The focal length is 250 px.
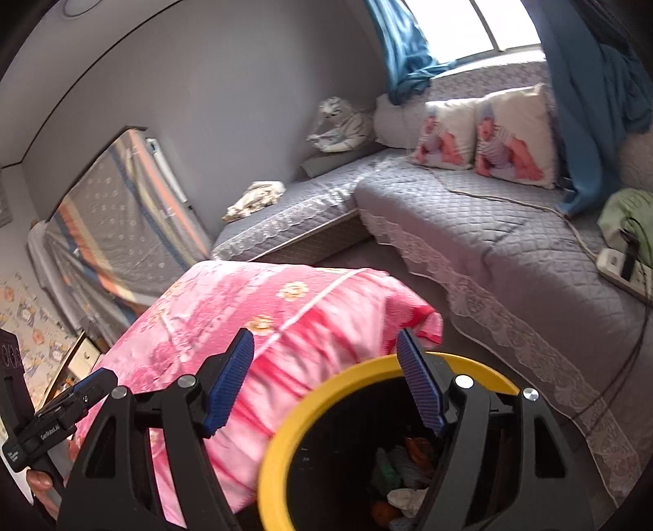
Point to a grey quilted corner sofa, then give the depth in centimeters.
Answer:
(510, 244), 45.1 centimeters

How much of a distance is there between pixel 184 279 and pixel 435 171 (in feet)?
3.65

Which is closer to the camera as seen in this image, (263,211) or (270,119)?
(263,211)

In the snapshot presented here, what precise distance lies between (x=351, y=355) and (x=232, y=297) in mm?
267

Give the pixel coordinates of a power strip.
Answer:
(620, 265)

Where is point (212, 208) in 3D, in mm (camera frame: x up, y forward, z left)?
(528, 2139, 1078)

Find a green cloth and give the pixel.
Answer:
(624, 212)

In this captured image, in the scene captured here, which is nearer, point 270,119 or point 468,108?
point 468,108

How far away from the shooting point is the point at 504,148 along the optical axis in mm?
670

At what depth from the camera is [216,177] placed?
2.04 m

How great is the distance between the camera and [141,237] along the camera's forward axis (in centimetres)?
161.6

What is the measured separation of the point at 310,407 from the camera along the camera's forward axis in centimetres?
24.8

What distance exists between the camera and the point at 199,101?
66.86 inches

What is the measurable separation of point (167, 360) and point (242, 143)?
2093mm

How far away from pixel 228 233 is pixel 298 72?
1621 millimetres

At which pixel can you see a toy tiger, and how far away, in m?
[347,126], 1.893 m

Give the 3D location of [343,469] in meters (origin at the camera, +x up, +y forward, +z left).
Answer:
(-0.289, 0.266, -0.023)

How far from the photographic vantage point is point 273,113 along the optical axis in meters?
1.93

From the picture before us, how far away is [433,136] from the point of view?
103.1 centimetres

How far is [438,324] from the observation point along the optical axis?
1.567 ft

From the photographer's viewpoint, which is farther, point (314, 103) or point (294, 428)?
point (314, 103)
